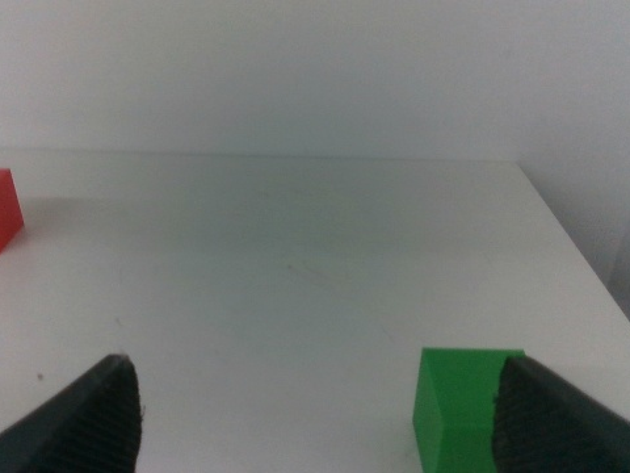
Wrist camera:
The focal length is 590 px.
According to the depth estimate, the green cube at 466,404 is 10.1 inches from the camera.
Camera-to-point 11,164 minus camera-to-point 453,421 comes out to 13.9 inches.
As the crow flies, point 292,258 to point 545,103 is 13.2 inches.
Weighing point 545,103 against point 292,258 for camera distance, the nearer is point 292,258.
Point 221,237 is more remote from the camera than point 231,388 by 6.0 inches.
